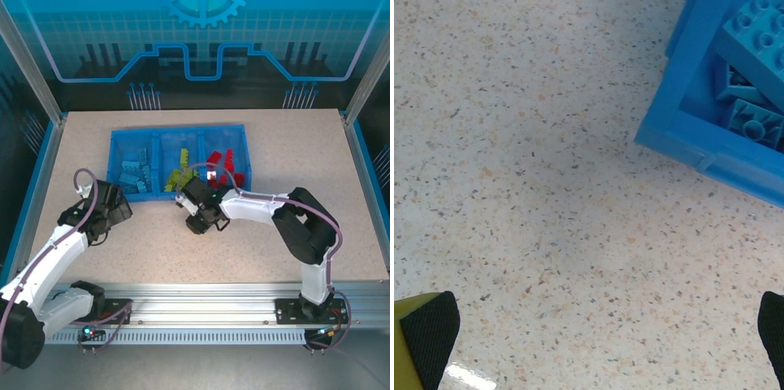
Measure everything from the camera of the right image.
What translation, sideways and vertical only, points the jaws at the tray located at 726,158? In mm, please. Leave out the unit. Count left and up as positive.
(-59, +17)
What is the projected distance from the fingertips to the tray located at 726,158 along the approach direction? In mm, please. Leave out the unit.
83
